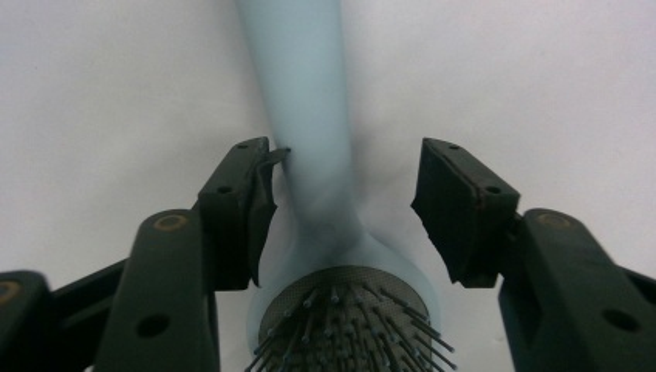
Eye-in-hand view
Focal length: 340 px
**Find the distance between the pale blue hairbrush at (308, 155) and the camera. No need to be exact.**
Around 0.10 metres.

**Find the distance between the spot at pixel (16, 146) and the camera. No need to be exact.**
Around 0.11 metres.

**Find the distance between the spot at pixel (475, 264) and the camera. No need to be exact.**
Around 0.08 metres.

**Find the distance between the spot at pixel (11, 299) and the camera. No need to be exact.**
Around 0.06 metres.

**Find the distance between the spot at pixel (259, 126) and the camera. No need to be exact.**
Around 0.11 metres.

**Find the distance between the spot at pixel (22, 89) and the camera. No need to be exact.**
Around 0.11 metres.

